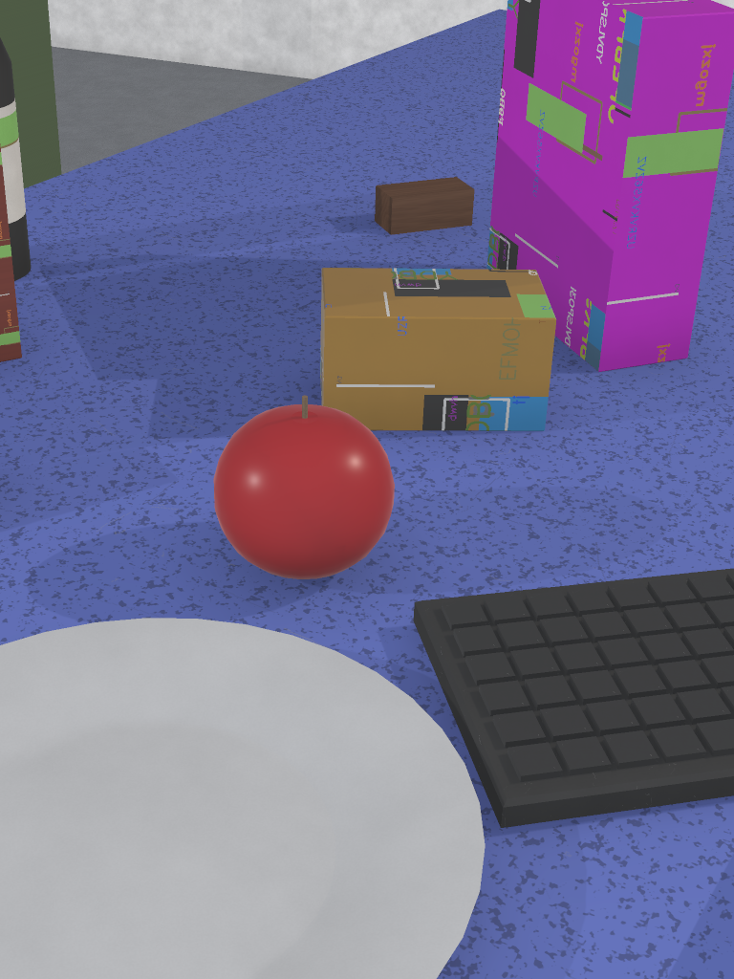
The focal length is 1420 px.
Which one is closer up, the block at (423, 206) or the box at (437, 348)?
The box
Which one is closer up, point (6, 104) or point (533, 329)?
Point (533, 329)
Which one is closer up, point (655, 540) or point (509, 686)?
Point (509, 686)
